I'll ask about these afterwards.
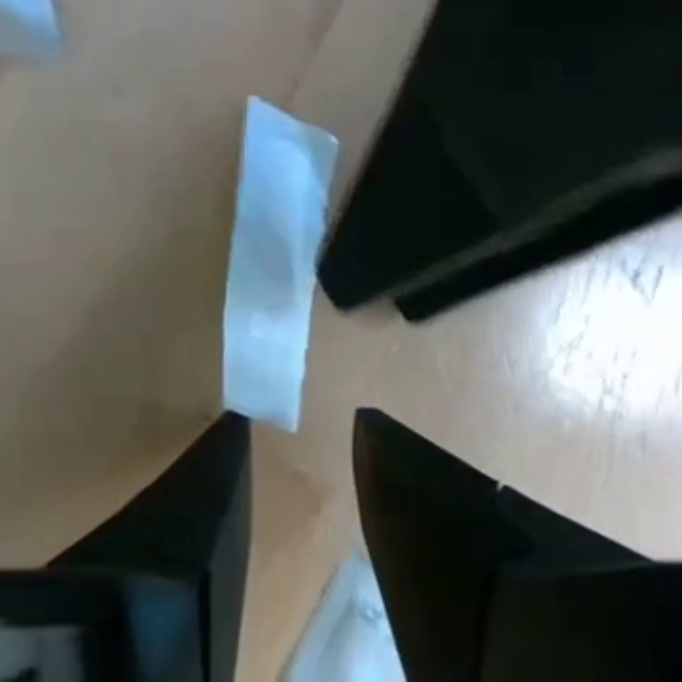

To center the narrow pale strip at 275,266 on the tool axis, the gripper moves 0.007 m left and 0.027 m up.
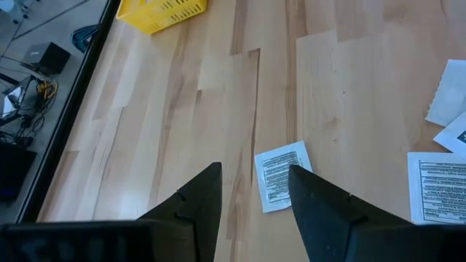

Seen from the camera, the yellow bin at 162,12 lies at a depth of 0.367 m.
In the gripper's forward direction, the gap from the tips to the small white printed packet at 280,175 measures 0.094 m.
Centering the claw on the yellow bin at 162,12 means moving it 0.126 m left and 0.109 m up.
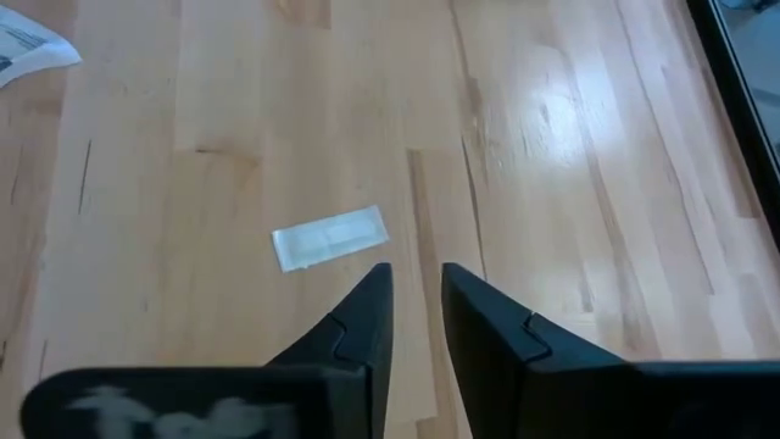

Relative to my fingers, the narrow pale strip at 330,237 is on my left.
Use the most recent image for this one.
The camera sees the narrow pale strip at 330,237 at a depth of 0.215 m.
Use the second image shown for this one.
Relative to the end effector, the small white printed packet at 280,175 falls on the right.
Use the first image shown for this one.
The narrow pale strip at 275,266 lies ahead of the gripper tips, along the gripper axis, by 0.019 m.
